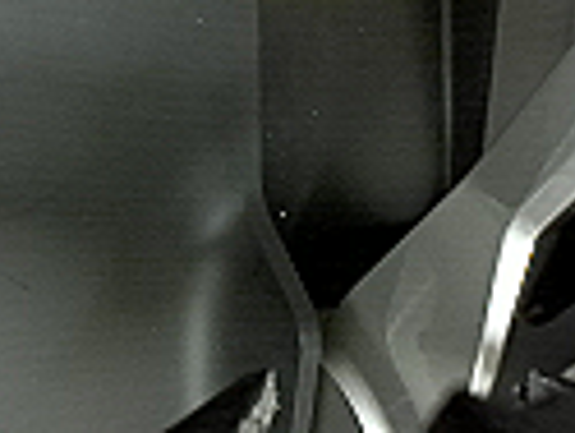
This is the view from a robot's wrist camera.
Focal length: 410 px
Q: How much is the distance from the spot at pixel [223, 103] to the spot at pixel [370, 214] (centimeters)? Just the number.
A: 14.1
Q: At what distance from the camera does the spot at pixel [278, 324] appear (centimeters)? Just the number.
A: 17.8
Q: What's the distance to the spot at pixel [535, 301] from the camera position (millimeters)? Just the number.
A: 141
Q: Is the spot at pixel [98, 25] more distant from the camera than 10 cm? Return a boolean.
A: True
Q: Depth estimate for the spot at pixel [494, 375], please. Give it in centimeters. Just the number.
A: 14.2
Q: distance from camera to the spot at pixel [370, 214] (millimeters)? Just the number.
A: 284
